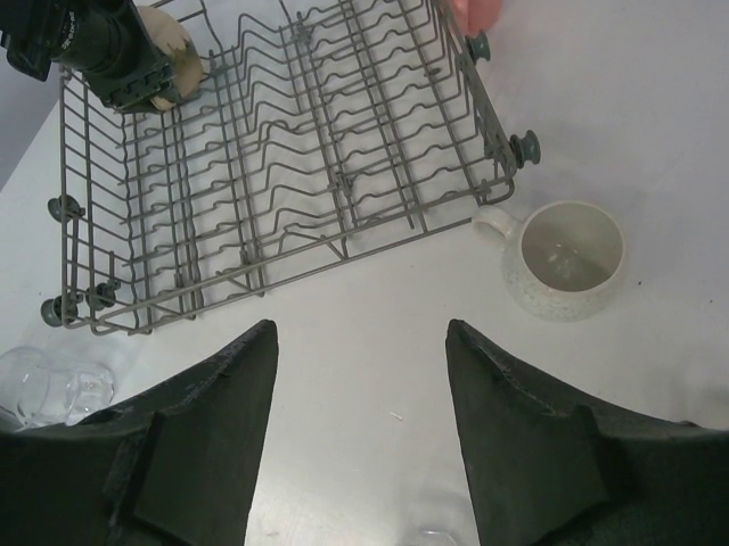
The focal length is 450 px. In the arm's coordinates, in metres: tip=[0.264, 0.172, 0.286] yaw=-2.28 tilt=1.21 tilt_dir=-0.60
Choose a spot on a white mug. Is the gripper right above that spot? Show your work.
White mug: pixel (563, 262)
Going straight down, the gripper lands at: (444, 378)
Offset right in the image ≈ 0.116 m
Offset up in the image ≈ 0.103 m
Image right, in the arm's axes = (cos(yaw), sin(yaw)) = (cos(-2.28), sin(-2.28)) = (-0.651, -0.759)
Image up, in the arm's axes = (-sin(yaw), cos(yaw)) = (0.759, -0.651)
Move = offset right × image right + offset up × image up = 0.116 × (-0.651, -0.759) + 0.103 × (0.759, -0.651) = (0.003, -0.155) m
Target = tip + move = (0.264, 0.172) + (0.003, -0.155) = (0.267, 0.017) m
Length of the move = √(0.003² + (-0.155)²) = 0.155 m
Lined up (within 0.02 m)? 0.155 ≥ 0.02, so no
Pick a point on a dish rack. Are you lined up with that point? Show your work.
Dish rack: pixel (337, 139)
Going straight down, the gripper lands at: (444, 378)
Offset right in the image ≈ -0.108 m
Offset up in the image ≈ 0.272 m
Image right, in the arm's axes = (cos(yaw), sin(yaw)) = (cos(-2.28), sin(-2.28)) = (-0.651, -0.759)
Image up, in the arm's axes = (-sin(yaw), cos(yaw)) = (0.759, -0.651)
Move = offset right × image right + offset up × image up = -0.108 × (-0.651, -0.759) + 0.272 × (0.759, -0.651) = (0.277, -0.095) m
Target = tip + move = (0.264, 0.172) + (0.277, -0.095) = (0.541, 0.077) m
Length of the move = √(0.277² + (-0.095)²) = 0.293 m
Lined up (within 0.02 m)? 0.293 ≥ 0.02, so no
